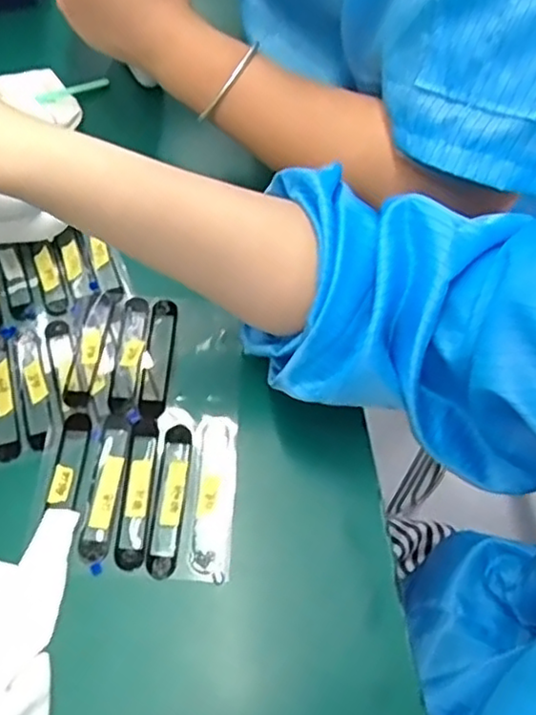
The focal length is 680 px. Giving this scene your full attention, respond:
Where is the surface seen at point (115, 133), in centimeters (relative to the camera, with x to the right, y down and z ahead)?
(-11.9, -17.5, 51.7)

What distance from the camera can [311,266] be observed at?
12.97 inches

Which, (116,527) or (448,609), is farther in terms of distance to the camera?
(448,609)

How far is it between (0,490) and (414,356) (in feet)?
0.738

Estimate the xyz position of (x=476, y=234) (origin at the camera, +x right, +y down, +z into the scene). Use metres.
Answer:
(0.094, -0.056, 0.309)

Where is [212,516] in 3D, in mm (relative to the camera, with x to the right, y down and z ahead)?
(-29, 82, 358)

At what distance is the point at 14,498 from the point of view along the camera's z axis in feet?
1.174

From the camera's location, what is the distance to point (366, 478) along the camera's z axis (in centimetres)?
38.0

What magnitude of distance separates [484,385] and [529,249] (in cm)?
5.9

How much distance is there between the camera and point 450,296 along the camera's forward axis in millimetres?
320

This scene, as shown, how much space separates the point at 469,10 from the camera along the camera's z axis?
12.24 inches

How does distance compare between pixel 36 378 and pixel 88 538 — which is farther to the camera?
pixel 36 378

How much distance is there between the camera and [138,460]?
37.1 centimetres

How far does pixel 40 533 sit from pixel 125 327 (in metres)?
0.127

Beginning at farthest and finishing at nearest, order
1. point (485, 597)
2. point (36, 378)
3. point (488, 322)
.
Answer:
1. point (485, 597)
2. point (36, 378)
3. point (488, 322)

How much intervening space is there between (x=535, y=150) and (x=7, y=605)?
0.334m

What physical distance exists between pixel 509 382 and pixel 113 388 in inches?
8.49

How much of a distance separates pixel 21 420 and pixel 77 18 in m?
0.263

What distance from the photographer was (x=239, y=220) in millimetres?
327

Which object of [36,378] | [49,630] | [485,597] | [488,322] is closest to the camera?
[488,322]

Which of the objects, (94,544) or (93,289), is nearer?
(94,544)

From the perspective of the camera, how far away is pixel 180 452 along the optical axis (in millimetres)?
377

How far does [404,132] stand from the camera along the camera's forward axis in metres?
0.359
